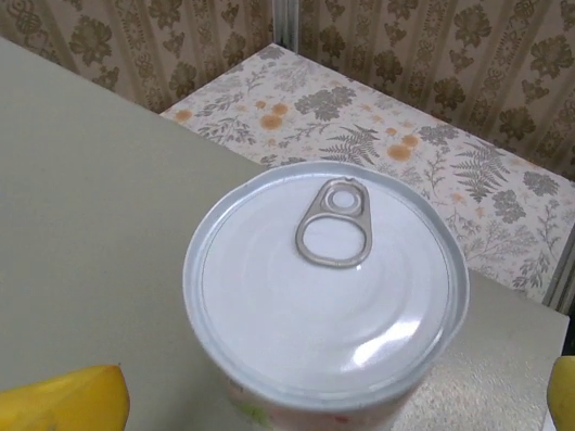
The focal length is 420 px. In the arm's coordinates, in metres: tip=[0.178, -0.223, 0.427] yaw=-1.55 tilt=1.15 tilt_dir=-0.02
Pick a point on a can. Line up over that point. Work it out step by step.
Can: pixel (327, 275)
Spot straight below the gripper: (337, 382)
Gap right in the picture ~ -0.002 m
Gap up in the picture ~ 0.027 m
Picture right, in the arm's axes = (cos(yaw), sin(yaw)) = (cos(-1.55), sin(-1.55)) = (0.021, -1.000)
Picture up, in the arm's axes = (-sin(yaw), cos(yaw)) = (1.000, 0.021)
Move = gap right * picture right + gap up * picture up = -0.002 * (0.021, -1.000) + 0.027 * (1.000, 0.021) = (0.027, 0.003) m
Target = tip + move = (0.178, -0.223) + (0.027, 0.003) = (0.205, -0.220) m
Distance to move = sqrt(0.027**2 + 0.003**2) = 0.027 m
Lined up to begin with (within 0.02 m)? 0.027 >= 0.02, so no
